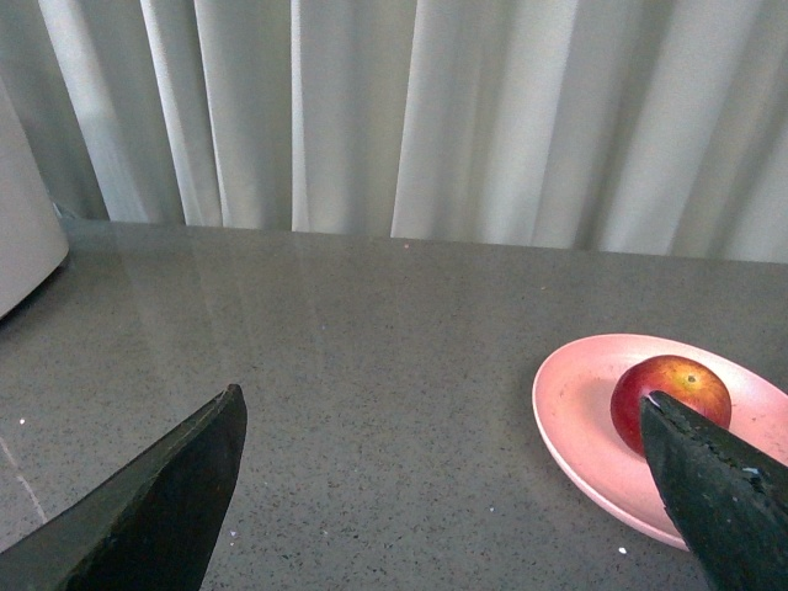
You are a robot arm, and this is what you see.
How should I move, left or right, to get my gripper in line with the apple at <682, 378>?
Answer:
right
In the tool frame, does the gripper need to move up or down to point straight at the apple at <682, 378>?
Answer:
down
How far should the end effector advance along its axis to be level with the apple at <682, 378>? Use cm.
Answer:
20.7 cm
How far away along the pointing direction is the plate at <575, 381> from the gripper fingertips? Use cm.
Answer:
28.3 cm
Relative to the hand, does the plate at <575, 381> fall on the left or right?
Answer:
right
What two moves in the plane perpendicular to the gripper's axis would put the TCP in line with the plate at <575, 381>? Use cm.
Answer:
right 16.2 cm, down 22.4 cm
